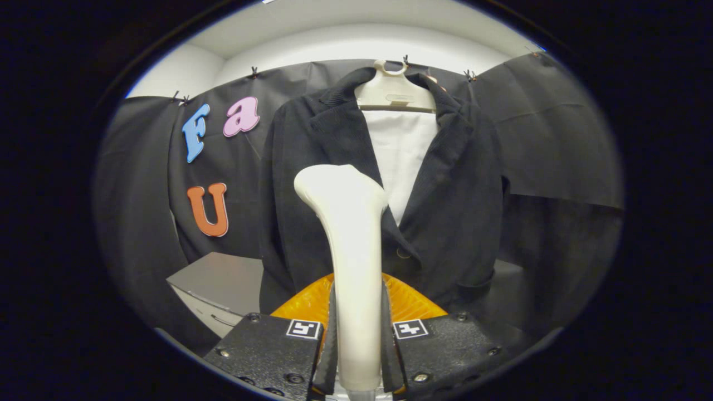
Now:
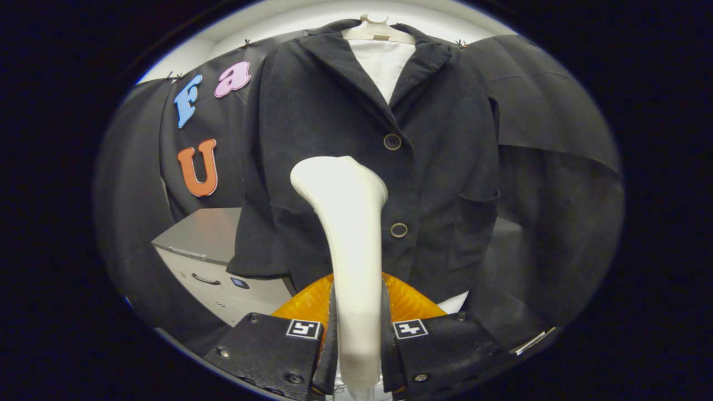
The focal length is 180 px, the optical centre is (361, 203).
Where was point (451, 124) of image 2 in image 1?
[463, 222]
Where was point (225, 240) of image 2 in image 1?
[245, 298]
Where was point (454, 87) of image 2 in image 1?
[471, 174]
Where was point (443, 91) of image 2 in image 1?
[460, 183]
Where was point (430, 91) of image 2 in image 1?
[448, 188]
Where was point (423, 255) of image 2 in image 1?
hidden
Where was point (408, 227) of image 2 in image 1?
hidden
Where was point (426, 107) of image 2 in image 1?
[442, 209]
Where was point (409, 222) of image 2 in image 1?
hidden
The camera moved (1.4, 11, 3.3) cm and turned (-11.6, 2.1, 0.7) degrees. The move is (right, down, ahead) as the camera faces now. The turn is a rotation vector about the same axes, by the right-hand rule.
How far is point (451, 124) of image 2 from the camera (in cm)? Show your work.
Match in image 1: (463, 222)
Lens distortion: too large to triangulate
Depth by eye ≈ 20.6 cm
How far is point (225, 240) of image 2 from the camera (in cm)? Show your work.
Match in image 1: (245, 298)
Lens distortion: too large to triangulate
Depth by eye ≈ 32.0 cm
